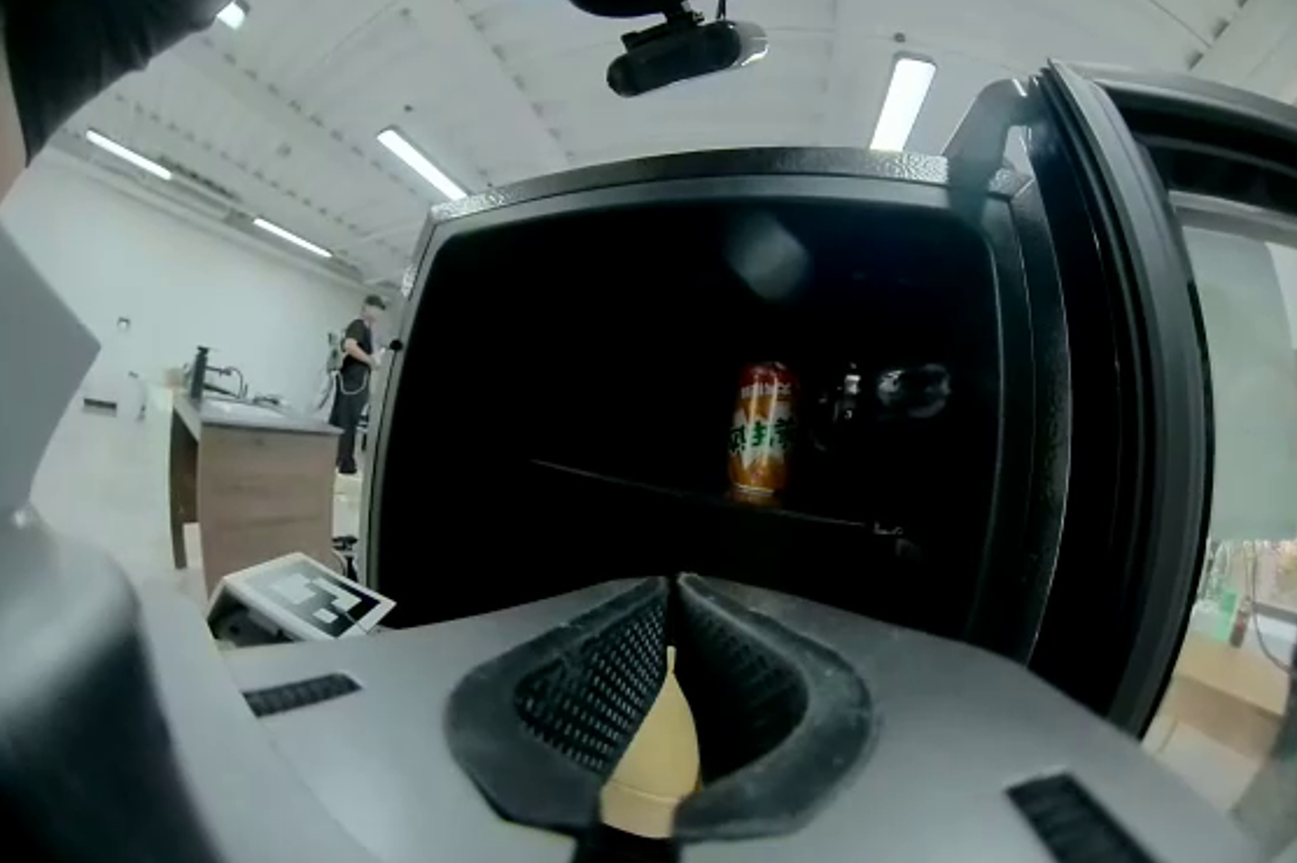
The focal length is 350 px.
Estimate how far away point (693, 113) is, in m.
2.271
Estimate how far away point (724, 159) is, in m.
0.154
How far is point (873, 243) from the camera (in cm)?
15.0
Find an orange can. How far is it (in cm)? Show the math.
Location: (763, 428)
Edges: (754, 502), (767, 365)
Size in the image = √((767 - 754)² + (502 - 365)²) = 138 px
Real size ≈ 11.8 cm
Depth = focal length · real size / size in the image = 350 · 11.8 / 138 = 29.9 cm
